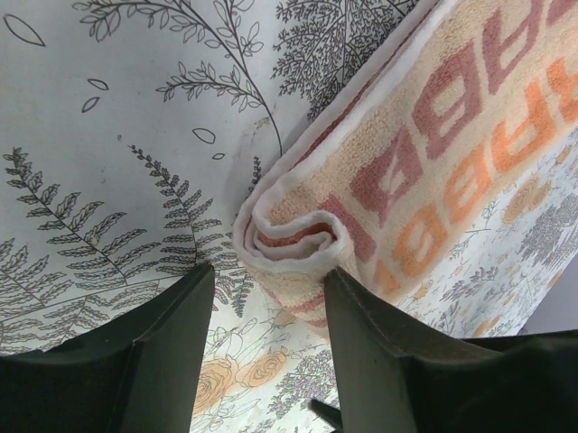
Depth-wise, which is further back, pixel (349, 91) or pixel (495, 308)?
pixel (495, 308)
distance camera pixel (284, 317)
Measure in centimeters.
approximately 19.8 cm
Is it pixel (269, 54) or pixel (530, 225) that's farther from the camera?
pixel (530, 225)
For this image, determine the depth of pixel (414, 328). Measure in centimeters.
approximately 8.5 cm
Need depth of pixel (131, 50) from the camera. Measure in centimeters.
approximately 9.5 cm
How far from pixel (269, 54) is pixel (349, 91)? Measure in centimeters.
approximately 3.6 cm
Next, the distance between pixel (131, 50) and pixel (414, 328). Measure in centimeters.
approximately 9.4 cm
